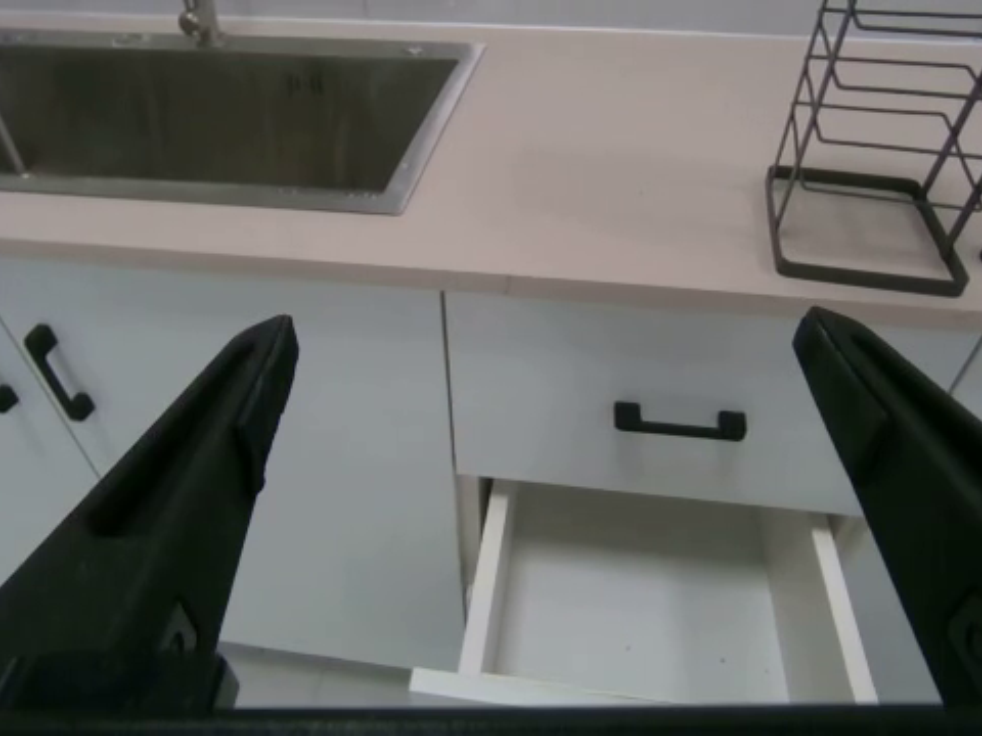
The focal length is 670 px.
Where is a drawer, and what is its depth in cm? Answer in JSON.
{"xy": [657, 600], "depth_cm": 69.7}
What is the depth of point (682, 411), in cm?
52.0
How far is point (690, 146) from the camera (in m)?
0.591
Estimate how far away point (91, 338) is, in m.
0.540
